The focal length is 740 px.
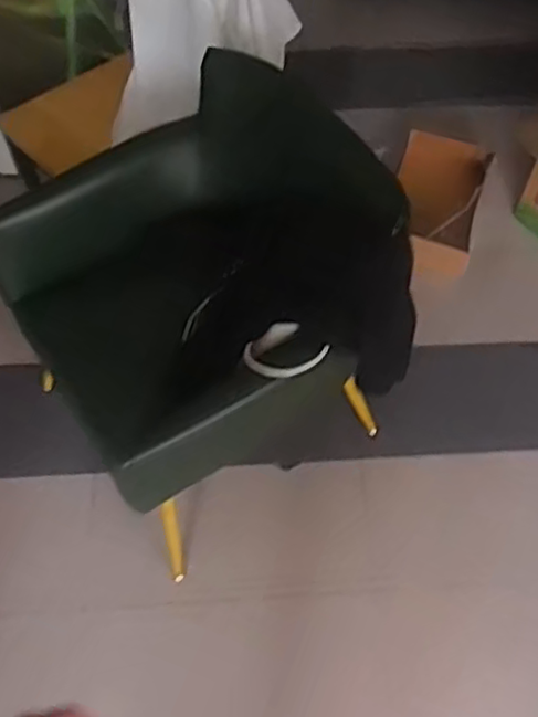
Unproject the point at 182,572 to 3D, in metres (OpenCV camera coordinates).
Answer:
(-0.180, 0.448, 1.564)

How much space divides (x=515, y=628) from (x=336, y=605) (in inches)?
14.57

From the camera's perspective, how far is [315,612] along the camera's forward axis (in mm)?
1605

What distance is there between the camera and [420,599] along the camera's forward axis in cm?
158.4

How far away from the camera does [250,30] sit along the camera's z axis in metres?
1.506

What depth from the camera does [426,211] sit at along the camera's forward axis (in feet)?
7.016

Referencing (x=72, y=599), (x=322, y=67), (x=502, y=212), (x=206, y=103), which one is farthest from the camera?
(x=322, y=67)

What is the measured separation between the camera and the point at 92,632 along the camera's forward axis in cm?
156.8

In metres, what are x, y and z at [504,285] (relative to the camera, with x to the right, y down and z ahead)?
(0.652, -0.202, 2.046)

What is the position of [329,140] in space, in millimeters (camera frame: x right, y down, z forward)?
(117, -419, 1427)

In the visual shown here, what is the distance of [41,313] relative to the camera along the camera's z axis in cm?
145.4

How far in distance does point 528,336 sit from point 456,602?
782 mm

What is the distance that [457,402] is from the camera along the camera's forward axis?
1984 mm

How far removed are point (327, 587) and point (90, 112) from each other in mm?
1217

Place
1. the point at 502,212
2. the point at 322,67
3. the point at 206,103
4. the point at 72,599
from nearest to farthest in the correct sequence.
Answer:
the point at 206,103 → the point at 72,599 → the point at 502,212 → the point at 322,67

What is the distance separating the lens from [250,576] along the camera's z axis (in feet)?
5.348

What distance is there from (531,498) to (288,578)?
55.0 cm

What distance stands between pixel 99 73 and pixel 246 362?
3.195 feet

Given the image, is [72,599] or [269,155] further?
[72,599]

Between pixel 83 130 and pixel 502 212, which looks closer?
pixel 83 130

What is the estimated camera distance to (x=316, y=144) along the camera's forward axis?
56.34 inches

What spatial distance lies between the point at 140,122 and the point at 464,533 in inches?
44.94
